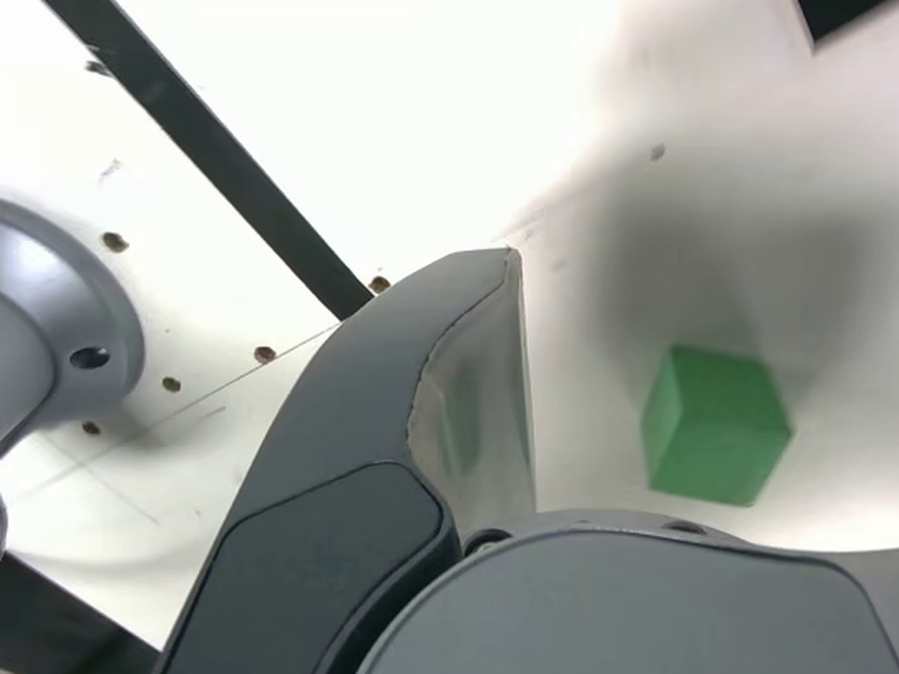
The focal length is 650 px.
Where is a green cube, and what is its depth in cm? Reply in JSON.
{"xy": [714, 417], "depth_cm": 22.2}
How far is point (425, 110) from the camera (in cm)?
20.8
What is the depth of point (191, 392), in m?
0.286
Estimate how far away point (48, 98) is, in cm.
21.6
